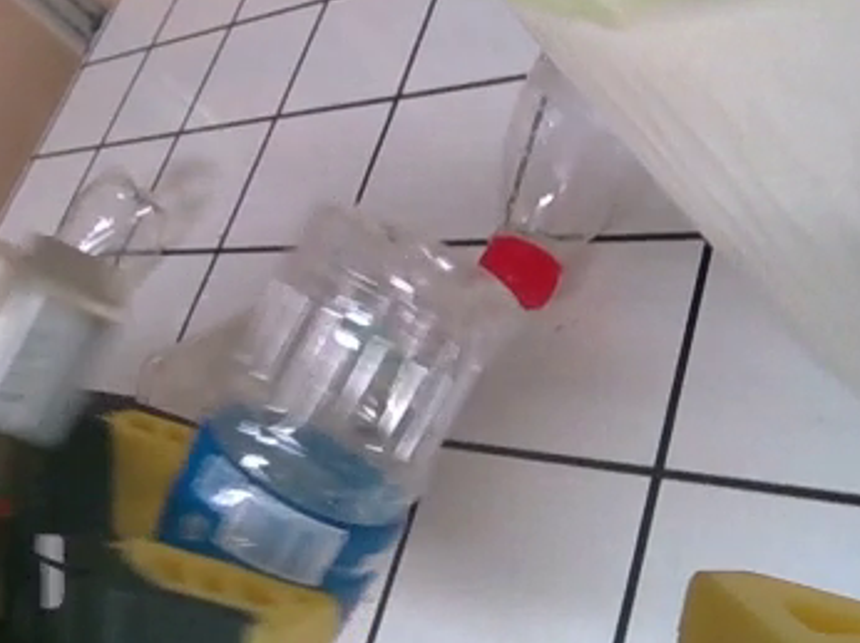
the red cap at (533, 274) is the destination; in depth from the camera, the blue label goes farther
The vertical direction in the picture that takes the blue label to the red cap at (533, 274) is up.
The sideways direction that takes the gripper toward the blue label is left.
Horizontal move in the image needed to bring the red cap at (533, 274) to the blue label: left.
